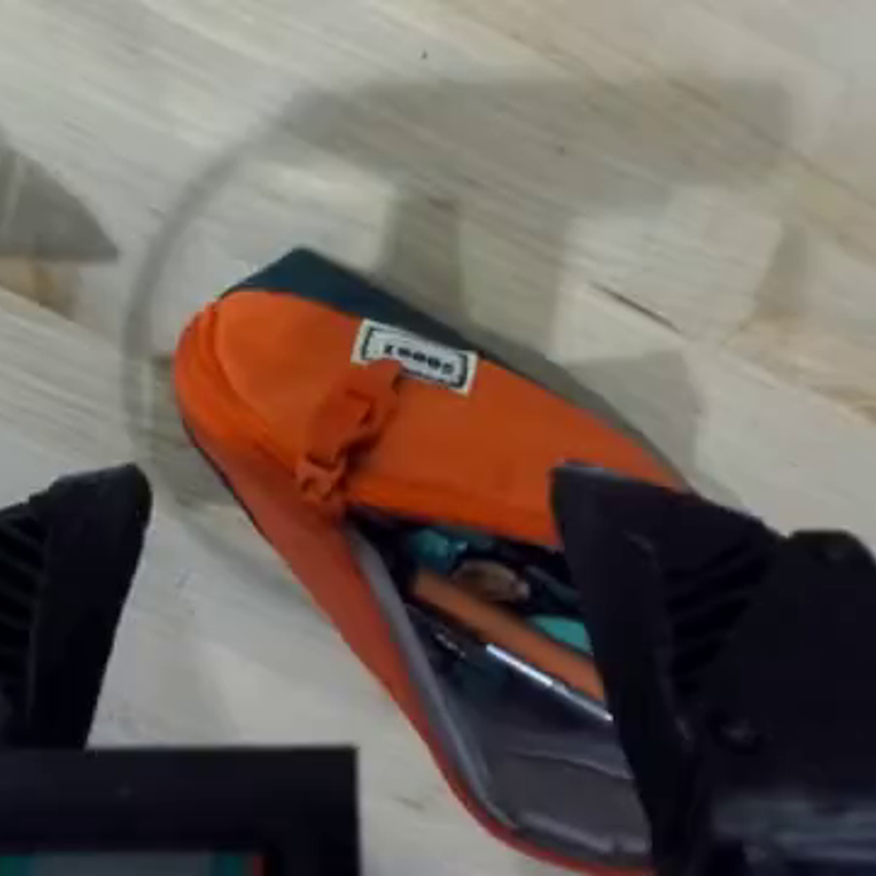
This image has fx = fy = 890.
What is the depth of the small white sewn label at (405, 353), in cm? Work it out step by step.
Real size: about 3.8 cm
Endpoints: (355, 339), (475, 373)
Size in the image = sqrt((475 - 355)^2 + (373 - 339)^2) = 125 px
Distance from the camera = focal length * real size / size in the image = 890 * 3.8 / 125 = 27.1 cm
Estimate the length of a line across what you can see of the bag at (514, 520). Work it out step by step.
Real size: about 10.1 cm
Endpoints: (350, 643), (629, 435)
Size in the image = sqrt((629 - 350)^2 + (643 - 435)^2) = 348 px
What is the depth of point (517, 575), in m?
0.292
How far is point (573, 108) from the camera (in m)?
0.290
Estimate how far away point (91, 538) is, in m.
0.164
